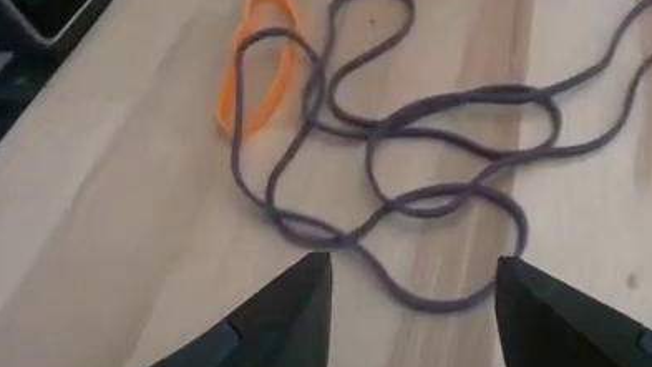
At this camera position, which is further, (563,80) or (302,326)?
(563,80)

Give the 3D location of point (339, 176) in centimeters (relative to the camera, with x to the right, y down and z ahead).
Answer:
(0.4, -0.2, 16.7)

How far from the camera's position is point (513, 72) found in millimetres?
180

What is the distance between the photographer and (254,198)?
0.17 m

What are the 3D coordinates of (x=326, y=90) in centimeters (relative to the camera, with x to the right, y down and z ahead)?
(0.0, -3.3, 18.9)

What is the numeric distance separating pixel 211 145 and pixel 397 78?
6.8 centimetres

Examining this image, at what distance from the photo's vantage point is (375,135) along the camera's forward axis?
171mm

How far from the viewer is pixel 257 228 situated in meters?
0.16

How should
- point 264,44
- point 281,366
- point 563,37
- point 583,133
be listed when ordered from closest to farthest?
point 281,366 → point 583,133 → point 563,37 → point 264,44

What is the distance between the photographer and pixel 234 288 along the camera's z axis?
0.15 metres

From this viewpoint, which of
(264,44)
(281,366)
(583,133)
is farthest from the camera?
(264,44)

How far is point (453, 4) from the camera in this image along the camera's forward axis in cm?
20.5

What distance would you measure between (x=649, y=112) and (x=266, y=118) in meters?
0.12

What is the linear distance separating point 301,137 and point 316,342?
0.10m

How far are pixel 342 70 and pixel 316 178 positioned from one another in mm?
47

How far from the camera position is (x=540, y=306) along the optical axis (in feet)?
0.27

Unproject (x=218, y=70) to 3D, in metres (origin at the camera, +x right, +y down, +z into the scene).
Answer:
(-0.040, -0.043, 0.206)

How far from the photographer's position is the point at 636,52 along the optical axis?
17.4cm

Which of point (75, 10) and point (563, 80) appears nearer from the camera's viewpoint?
point (563, 80)

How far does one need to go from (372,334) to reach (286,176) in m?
0.06

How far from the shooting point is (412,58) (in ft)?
0.63

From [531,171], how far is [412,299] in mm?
54

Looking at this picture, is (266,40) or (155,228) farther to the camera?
(266,40)
